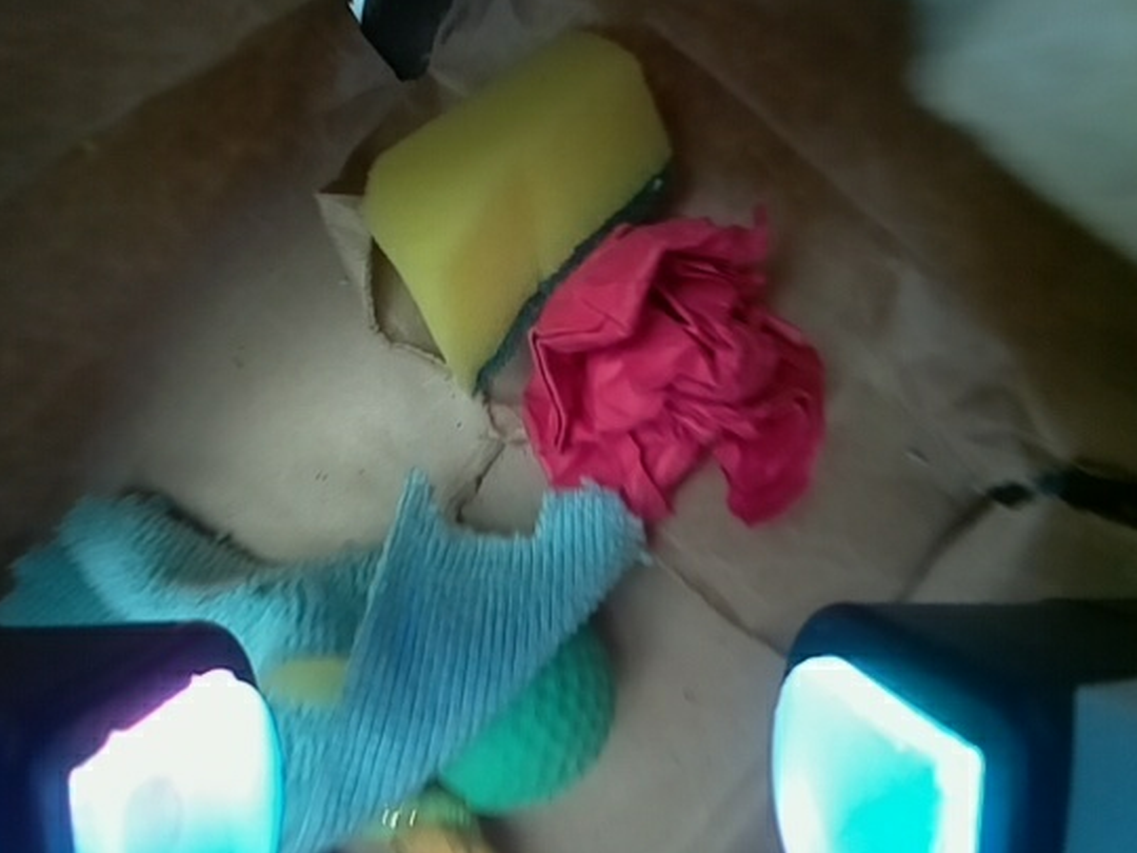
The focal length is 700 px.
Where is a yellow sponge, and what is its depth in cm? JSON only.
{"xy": [485, 201], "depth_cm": 11.2}
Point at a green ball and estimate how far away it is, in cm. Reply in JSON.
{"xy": [546, 738], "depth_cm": 11.6}
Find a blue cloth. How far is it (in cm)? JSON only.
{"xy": [443, 618], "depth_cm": 11.7}
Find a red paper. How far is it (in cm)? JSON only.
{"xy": [668, 369], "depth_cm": 10.3}
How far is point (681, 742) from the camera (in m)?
0.147
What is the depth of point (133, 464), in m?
0.161
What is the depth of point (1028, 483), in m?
0.119
